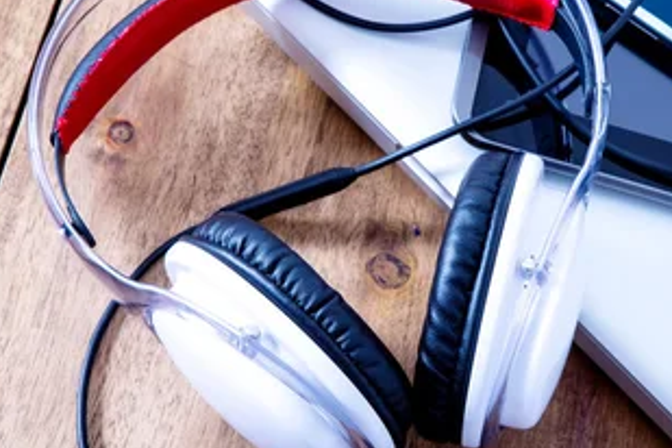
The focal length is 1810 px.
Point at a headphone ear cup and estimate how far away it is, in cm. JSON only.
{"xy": [475, 299], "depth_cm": 54.5}
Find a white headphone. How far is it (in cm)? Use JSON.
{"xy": [270, 285], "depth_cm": 53.7}
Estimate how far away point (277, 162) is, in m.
0.635
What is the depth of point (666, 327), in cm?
60.3
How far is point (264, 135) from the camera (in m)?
0.637
